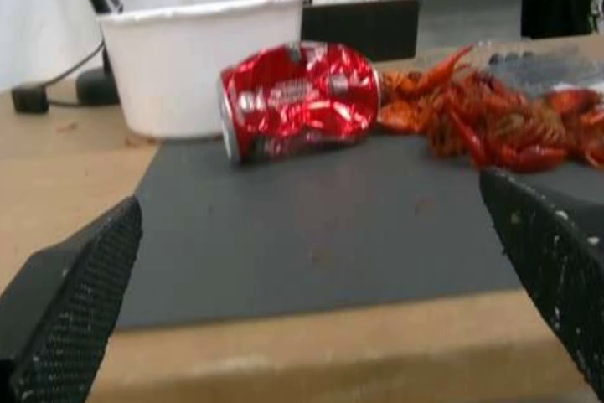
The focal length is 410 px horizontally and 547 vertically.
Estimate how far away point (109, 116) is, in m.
0.500
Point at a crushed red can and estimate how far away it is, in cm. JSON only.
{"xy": [294, 98], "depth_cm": 32.1}
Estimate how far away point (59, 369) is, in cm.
7.6
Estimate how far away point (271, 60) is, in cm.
31.6
